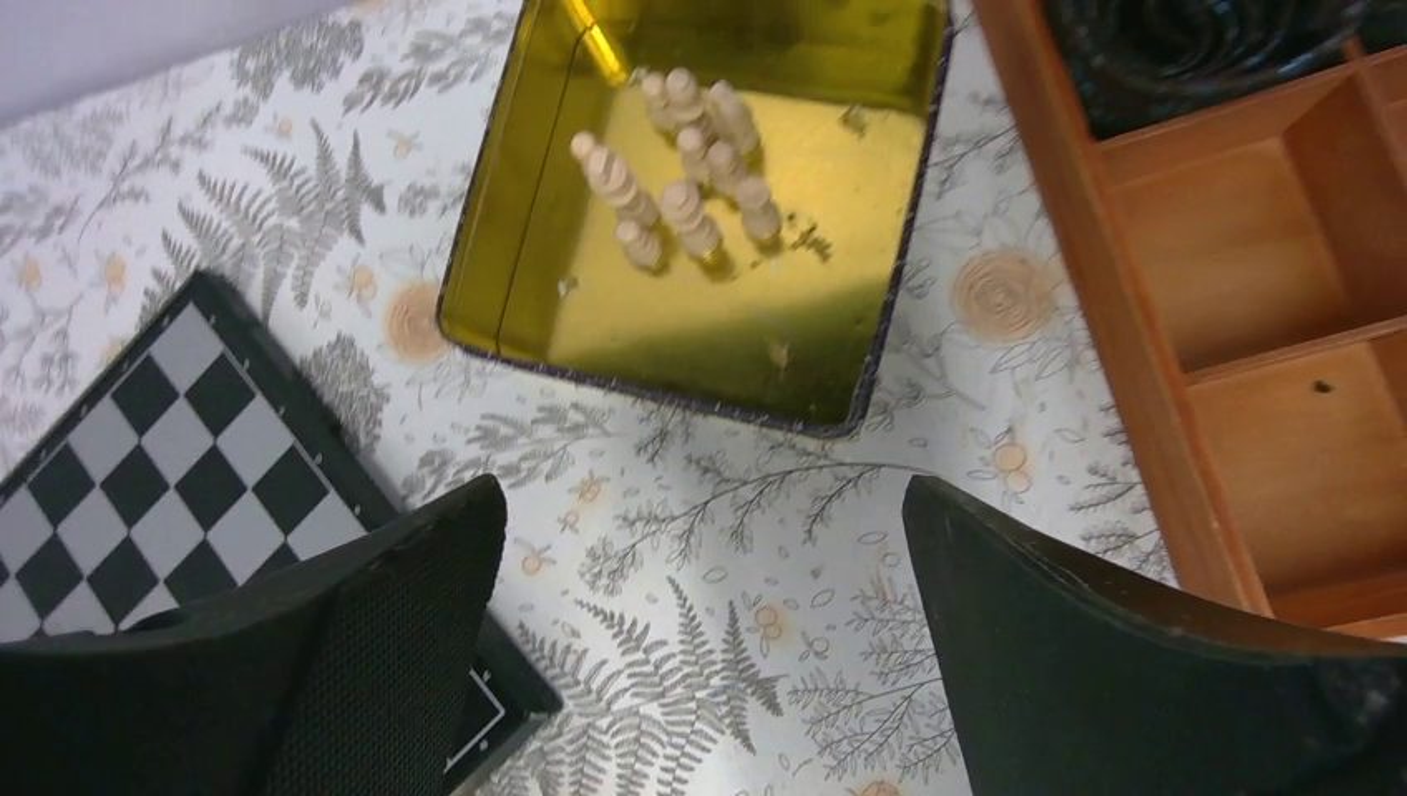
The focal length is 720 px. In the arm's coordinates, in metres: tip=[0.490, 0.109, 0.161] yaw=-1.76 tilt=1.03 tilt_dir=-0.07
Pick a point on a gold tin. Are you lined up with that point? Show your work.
Gold tin: at (797, 284)
Spot straight below the gripper: (787, 502)
Gap right in the picture ≈ 0.007 m
Gap up in the picture ≈ 0.092 m
Picture right, in the arm's axes = (cos(yaw), sin(yaw)) = (cos(-1.76), sin(-1.76)) = (-0.188, -0.982)
Picture up, in the arm's axes = (-sin(yaw), cos(yaw)) = (0.982, -0.188)
Move = gap right · picture right + gap up · picture up = 0.007 · (-0.188, -0.982) + 0.092 · (0.982, -0.188) = (0.089, -0.024) m
Target = tip + move = (0.490, 0.109) + (0.089, -0.024) = (0.579, 0.085) m
Length of the move = √(0.089² + (-0.024)²) = 0.092 m
Lined up (within 0.02 m)? 0.092 ≥ 0.02, so no
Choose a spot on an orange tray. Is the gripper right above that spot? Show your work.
Orange tray: at (1261, 284)
Spot straight below the gripper: (787, 502)
Gap right in the picture ≈ 0.182 m
Gap up in the picture ≈ 0.080 m
Picture right, in the arm's axes = (cos(yaw), sin(yaw)) = (cos(-1.76), sin(-1.76)) = (-0.188, -0.982)
Picture up, in the arm's axes = (-sin(yaw), cos(yaw)) = (0.982, -0.188)
Move = gap right · picture right + gap up · picture up = 0.182 · (-0.188, -0.982) + 0.080 · (0.982, -0.188) = (0.044, -0.194) m
Target = tip + move = (0.490, 0.109) + (0.044, -0.194) = (0.534, -0.085) m
Length of the move = √(0.044² + (-0.194)²) = 0.199 m
Lined up (within 0.02 m)? 0.199 ≥ 0.02, so no
